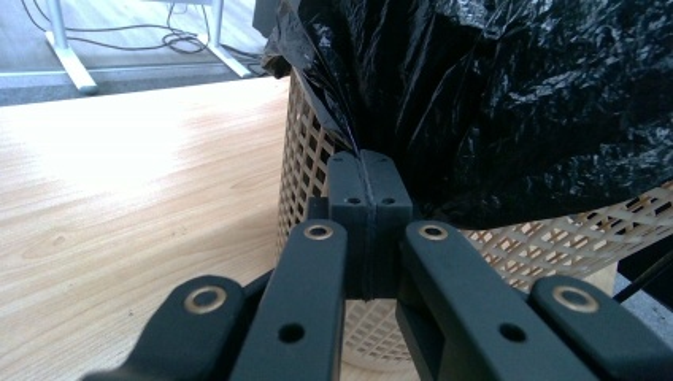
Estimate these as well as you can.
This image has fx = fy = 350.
Tell me the distance from the viewpoint to point (180, 73). Measure in mm.
=> 1718 mm
Tell me the distance from the viewpoint to point (510, 162). Measure in mm.
=> 115 mm
Tell me the distance from the viewpoint to point (467, 91). Measure in mm.
=> 112 mm
Tell me the distance from the viewpoint to point (616, 230). Measure in mm.
=> 162 mm
